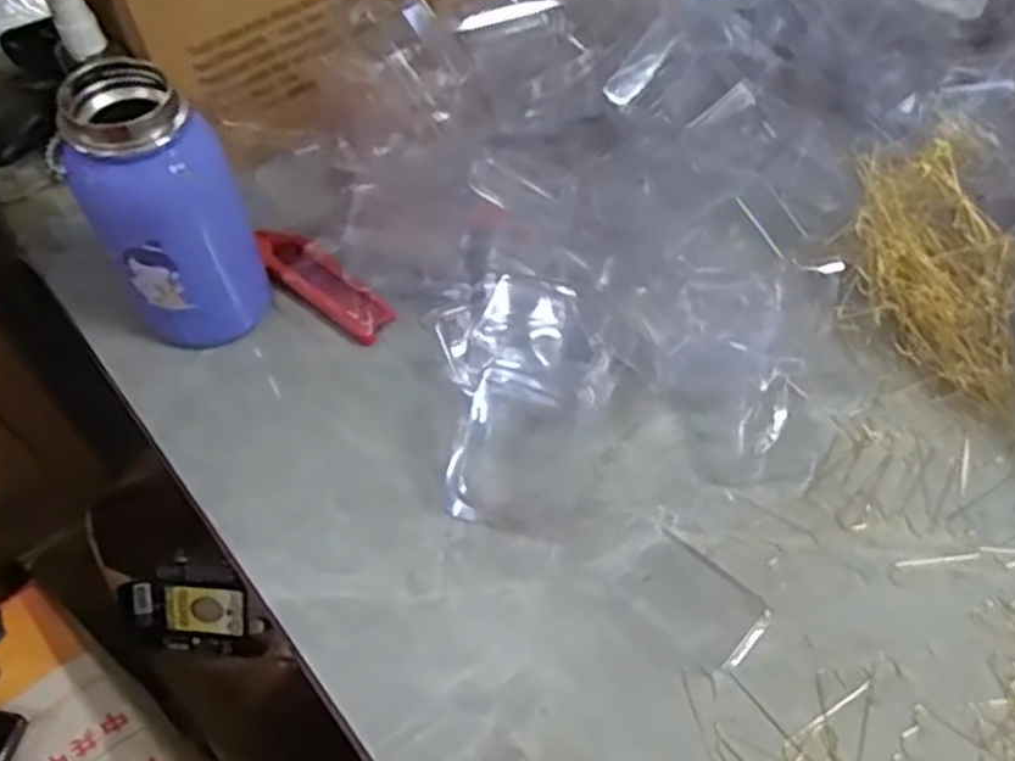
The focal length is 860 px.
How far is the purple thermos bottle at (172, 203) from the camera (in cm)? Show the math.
Opposite edges: (83, 63), (243, 335)
True size ~ 16.9 cm
Apparent size = sqrt((243 - 83)**2 + (335 - 63)**2) = 316 px
Depth = focal length * true size / apparent size = 860 * 16.9 / 316 = 46.0 cm
